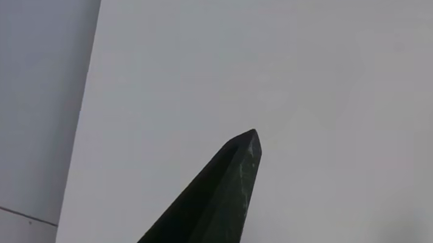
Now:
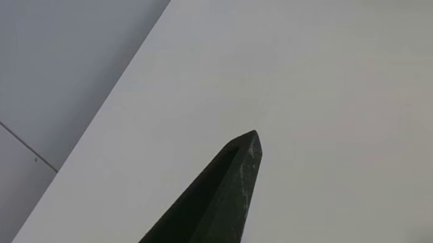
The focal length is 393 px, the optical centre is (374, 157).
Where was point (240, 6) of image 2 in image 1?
[182, 0]
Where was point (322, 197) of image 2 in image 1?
[314, 230]
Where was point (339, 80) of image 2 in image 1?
[305, 92]
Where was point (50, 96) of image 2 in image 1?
[20, 155]
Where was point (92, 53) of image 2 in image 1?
[44, 93]
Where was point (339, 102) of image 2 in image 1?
[310, 120]
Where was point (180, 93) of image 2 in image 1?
[149, 124]
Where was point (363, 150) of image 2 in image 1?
[342, 175]
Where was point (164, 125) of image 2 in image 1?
[145, 164]
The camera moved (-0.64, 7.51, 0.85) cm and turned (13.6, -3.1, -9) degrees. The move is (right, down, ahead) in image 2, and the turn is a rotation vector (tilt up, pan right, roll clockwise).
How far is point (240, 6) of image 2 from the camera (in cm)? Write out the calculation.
Same point in image 1: (182, 0)
Lens distortion: small
Corrected for the turn = (182, 0) rotated by (-13.6, 3.1, 9) degrees = (237, 79)
Shift in y = 79 − 6 = 73 px
Pixels from centre = 79 − 157 = -78 px
Depth = (focal length × move down − pixels from centre × move ahead) ÷ shift = (393 × 7.51 − (-78) × 0.85) ÷ 73 = (2951.43 − (-66.3)) ÷ 73 = 3017.73 ÷ 73 = 41.3 cm
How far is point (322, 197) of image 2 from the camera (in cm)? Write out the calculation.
Same point in image 1: (314, 230)
Lens distortion: small
Corrected for the turn = (314, 230) rotated by (-13.6, 3.1, 9) degrees = (313, 322)
Shift in y = 322 − 197 = 125 px
Pixels from centre = 322 − 157 = 165 px
Depth = (focal length × move down − pixels from centre × move ahead) ÷ shift = (393 × 7.51 − 165 × 0.85) ÷ 125 = (2951.43 − 140.25) ÷ 125 = 2811.18 ÷ 125 = 22.5 cm
